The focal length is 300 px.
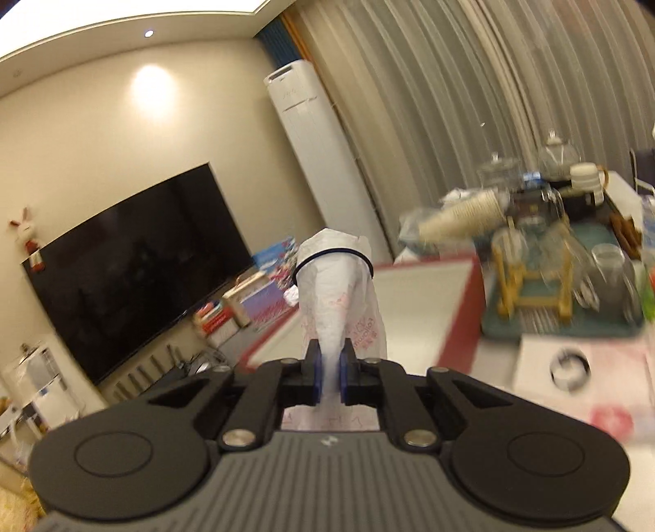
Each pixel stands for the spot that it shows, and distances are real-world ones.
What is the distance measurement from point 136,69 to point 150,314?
1529 mm

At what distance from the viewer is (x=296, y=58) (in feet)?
6.370

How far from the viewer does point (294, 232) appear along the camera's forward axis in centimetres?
214.5

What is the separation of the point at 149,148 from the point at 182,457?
185.5 cm

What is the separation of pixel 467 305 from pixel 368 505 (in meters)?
0.331

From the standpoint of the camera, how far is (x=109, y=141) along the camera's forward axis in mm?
1219

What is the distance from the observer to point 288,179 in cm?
212.2

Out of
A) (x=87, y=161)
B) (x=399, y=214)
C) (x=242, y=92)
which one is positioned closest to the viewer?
(x=87, y=161)

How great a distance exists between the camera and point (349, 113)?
2.054m

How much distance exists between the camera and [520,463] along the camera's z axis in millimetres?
43

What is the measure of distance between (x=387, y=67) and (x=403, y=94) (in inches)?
9.35

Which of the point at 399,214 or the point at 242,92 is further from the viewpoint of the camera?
the point at 399,214

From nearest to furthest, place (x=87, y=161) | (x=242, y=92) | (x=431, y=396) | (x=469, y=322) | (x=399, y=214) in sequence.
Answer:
(x=431, y=396)
(x=469, y=322)
(x=87, y=161)
(x=242, y=92)
(x=399, y=214)

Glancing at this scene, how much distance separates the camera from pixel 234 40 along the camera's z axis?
70.19 inches

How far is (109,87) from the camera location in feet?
3.831

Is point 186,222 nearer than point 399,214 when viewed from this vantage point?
Yes

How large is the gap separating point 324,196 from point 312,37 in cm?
134.6

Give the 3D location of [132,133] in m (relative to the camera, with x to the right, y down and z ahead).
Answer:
(-1.122, -0.835, 1.314)

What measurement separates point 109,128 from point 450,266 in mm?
1813

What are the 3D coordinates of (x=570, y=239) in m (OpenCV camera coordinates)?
(0.308, -0.054, 0.302)

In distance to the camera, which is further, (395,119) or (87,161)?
(395,119)

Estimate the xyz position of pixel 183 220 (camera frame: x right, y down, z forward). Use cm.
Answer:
(-80.5, -32.9, 151.0)

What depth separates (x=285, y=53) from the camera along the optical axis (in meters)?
1.948
